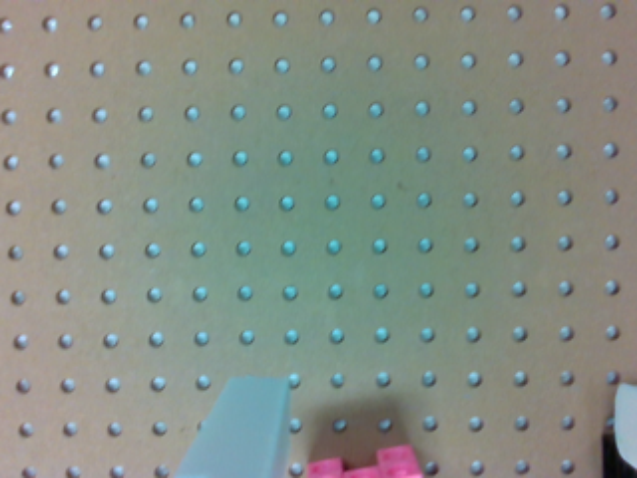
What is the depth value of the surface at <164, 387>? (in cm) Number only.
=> 34.4
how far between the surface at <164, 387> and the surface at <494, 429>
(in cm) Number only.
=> 18.6
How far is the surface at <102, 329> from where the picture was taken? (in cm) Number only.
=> 34.3
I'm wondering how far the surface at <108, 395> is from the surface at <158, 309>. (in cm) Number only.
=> 5.6
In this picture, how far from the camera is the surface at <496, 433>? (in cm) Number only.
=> 34.3
